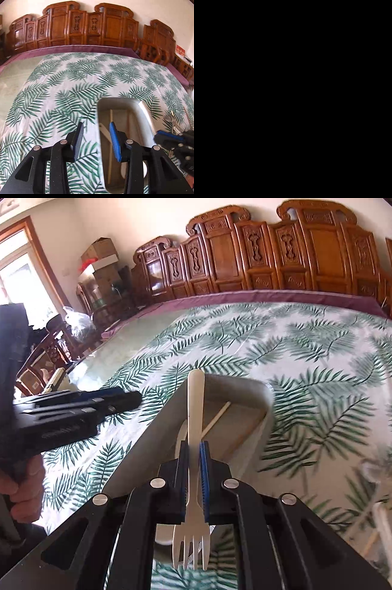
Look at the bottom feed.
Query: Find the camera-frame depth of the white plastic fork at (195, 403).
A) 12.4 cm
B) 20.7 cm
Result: A)
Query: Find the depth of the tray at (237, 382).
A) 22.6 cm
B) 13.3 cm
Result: A)
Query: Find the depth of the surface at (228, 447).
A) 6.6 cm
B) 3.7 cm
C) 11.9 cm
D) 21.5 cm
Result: D)
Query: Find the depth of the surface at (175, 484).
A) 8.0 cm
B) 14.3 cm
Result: A)
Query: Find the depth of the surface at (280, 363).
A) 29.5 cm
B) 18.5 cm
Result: A)
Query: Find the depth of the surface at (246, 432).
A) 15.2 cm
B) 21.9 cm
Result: B)
